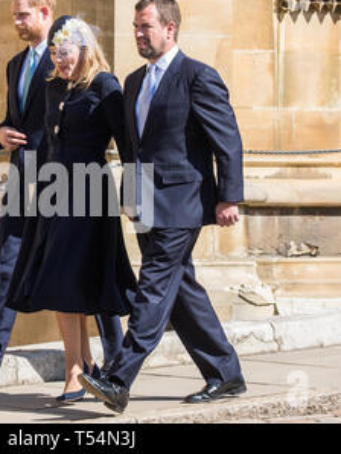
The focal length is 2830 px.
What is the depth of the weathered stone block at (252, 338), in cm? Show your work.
Edge pixels: (226, 335), (275, 335)
Actual size ≈ 27.2 cm
Size in the image = 275 - 226 = 49 px
Depth = focal length · actual size / size in the image = 2830 · 27.2 / 49 = 1570.9 cm
